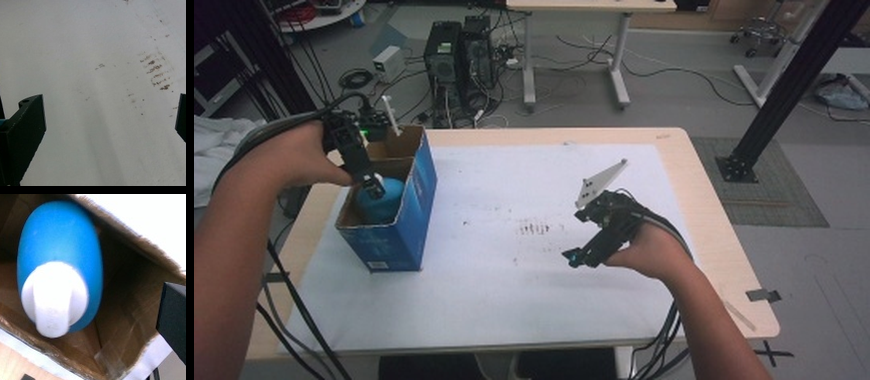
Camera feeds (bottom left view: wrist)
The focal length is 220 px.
In this photo, of the spot at pixel [140, 370] and the spot at pixel [106, 261], the more distant one is the spot at pixel [140, 370].
Along the optical axis, the spot at pixel [13, 235] is offset behind the spot at pixel [104, 336] by 46 millimeters.
The camera is separated from the spot at pixel [104, 239] by 292 millimeters.
The distance between the lens and the spot at pixel [178, 201] is 289 millimeters.
The camera's distance to the spot at pixel [15, 305] comes out to 186 millimeters.
The 3D distance between the spot at pixel [178, 201] and the spot at pixel [104, 239] comes to 99 millimeters.
